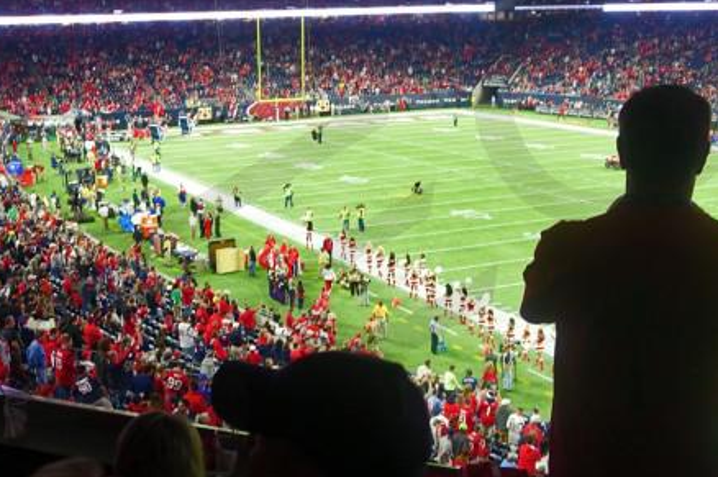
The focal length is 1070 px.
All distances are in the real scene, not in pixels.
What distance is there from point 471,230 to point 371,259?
454 cm

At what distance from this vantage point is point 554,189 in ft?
112

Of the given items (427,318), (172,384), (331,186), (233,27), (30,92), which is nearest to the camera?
(172,384)

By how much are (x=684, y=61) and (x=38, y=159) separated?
3474cm

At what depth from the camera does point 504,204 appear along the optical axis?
32.1 m

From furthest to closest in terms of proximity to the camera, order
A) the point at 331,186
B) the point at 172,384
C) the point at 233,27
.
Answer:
the point at 233,27 → the point at 331,186 → the point at 172,384

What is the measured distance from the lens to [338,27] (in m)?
67.4

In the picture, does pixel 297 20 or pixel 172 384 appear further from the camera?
pixel 297 20

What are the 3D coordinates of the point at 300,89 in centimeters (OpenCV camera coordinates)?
(-323, -830, 5972)

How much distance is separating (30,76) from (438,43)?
26283 mm

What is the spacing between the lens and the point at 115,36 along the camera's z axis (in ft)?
201

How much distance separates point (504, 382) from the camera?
17851 mm

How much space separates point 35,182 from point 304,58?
93.7 feet

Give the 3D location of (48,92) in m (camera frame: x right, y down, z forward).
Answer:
(-15.12, -7.10, 52.40)

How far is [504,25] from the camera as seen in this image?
229 feet

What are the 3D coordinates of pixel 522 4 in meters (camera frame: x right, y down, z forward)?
(10.49, -15.06, 68.86)

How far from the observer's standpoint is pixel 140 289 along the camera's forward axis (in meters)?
18.8

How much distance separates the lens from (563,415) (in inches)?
108

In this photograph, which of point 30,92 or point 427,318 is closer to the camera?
point 427,318

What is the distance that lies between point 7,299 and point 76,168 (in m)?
22.4

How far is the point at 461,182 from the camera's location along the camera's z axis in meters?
35.9

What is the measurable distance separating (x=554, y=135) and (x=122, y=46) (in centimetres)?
2624
